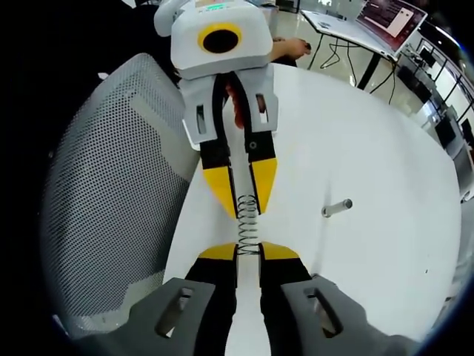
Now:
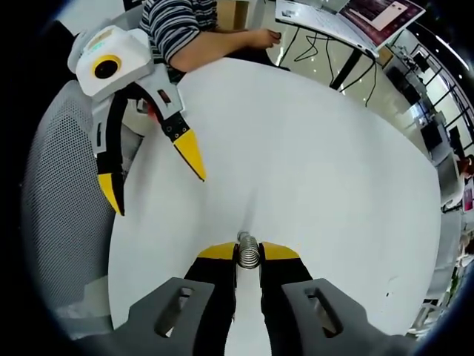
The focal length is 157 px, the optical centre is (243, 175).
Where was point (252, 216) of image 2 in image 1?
[331, 194]
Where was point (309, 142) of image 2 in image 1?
[359, 134]
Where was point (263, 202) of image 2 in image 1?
[337, 182]
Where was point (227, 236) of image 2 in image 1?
[314, 213]
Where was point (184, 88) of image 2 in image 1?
hidden
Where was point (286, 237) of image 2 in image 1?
[357, 212]
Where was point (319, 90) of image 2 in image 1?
[354, 93]
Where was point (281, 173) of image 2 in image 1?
[345, 158]
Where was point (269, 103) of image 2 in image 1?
[323, 103]
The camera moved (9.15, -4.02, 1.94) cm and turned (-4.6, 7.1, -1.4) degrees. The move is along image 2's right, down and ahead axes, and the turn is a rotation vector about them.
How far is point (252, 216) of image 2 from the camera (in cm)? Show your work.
Same point in image 1: (331, 194)
Lens distortion: too large to triangulate
Depth by eye ≈ 20.2 cm
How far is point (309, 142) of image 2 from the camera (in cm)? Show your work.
Same point in image 1: (359, 134)
Lens distortion: too large to triangulate
Depth by eye ≈ 24.7 cm
